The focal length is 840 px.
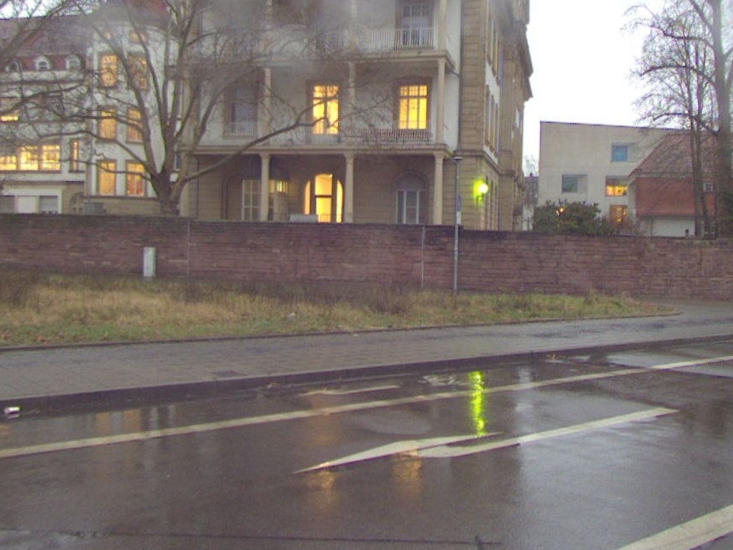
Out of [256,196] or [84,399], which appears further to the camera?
[256,196]

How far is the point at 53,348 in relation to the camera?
11.2 metres

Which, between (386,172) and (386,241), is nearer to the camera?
(386,241)

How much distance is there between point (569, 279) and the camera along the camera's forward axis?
101 ft

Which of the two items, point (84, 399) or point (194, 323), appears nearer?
point (84, 399)

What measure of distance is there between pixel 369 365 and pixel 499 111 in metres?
43.2

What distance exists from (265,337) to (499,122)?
41.5 m

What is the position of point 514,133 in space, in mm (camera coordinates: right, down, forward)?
(9884, -9166, 56732)

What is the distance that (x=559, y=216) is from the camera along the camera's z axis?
1225 inches

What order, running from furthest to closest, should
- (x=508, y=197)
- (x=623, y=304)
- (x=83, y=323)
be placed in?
(x=508, y=197), (x=623, y=304), (x=83, y=323)

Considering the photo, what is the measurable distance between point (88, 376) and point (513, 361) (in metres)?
6.69

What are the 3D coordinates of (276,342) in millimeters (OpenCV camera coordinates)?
(-1401, 998, 13075)

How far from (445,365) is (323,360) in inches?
75.4

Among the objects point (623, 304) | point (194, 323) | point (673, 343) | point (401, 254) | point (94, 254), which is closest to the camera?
point (194, 323)

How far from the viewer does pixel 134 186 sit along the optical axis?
227ft

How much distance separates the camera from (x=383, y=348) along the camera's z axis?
13005 mm

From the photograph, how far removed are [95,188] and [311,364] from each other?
6221cm

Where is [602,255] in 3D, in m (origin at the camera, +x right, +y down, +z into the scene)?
(8.57, -0.71, 30.97)

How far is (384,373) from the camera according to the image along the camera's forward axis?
451 inches

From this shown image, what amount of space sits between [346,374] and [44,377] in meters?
3.80

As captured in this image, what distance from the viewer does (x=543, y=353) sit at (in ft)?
45.6

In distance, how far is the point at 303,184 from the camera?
45.1 metres

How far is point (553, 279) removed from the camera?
3082 centimetres
